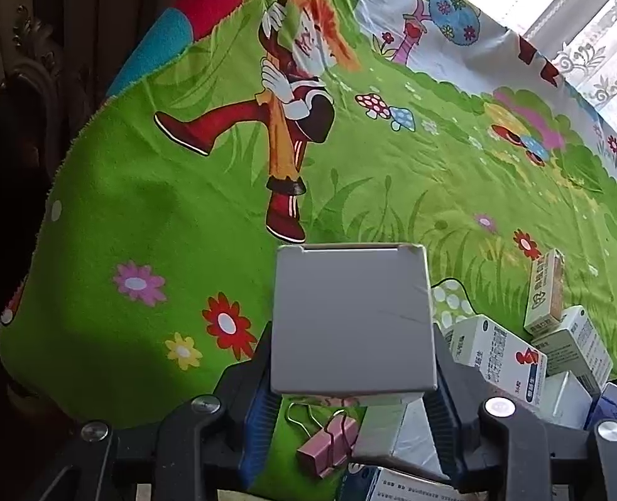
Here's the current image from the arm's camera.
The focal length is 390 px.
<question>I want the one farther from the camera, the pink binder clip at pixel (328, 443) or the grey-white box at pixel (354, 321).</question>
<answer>pink binder clip</answer>
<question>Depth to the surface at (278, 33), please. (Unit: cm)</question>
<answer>28.1</answer>
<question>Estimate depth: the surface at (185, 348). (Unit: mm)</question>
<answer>166</answer>
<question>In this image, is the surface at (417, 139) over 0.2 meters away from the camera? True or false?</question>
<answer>True.</answer>
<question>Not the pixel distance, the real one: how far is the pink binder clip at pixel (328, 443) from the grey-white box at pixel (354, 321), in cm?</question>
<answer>11.7</answer>
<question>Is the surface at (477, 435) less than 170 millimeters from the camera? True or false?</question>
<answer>True.</answer>
